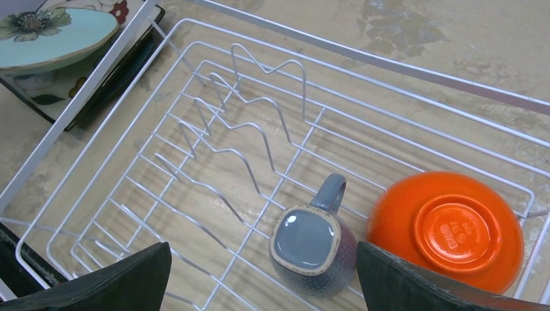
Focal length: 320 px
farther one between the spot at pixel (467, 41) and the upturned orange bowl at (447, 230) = the spot at pixel (467, 41)
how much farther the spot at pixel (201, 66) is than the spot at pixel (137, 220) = 6.5cm
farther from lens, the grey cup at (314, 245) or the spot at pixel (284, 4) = the spot at pixel (284, 4)
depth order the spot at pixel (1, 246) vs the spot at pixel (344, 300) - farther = the spot at pixel (1, 246)
